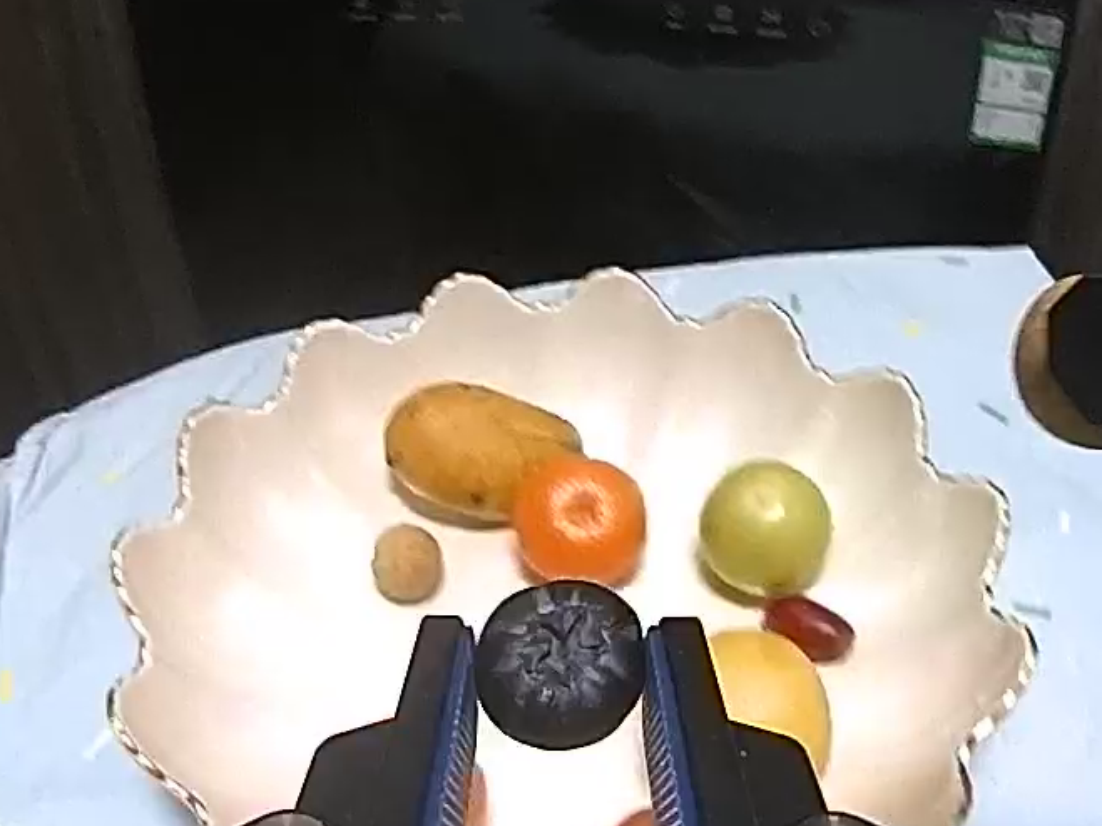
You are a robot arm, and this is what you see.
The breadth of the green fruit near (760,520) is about 4.6 centimetres.
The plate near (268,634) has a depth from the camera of 33.2 centimetres.
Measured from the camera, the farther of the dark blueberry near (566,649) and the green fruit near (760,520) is the green fruit.
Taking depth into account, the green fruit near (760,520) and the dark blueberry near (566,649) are 23.4 centimetres apart.
